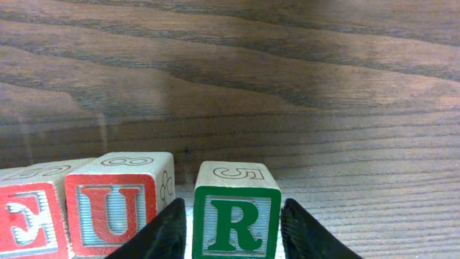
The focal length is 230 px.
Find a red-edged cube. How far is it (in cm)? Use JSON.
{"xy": [34, 237], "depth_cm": 7.8}
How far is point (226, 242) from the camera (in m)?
0.080
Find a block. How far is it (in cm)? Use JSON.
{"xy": [237, 205], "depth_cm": 7.9}
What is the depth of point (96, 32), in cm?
9.8
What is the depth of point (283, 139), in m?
0.109
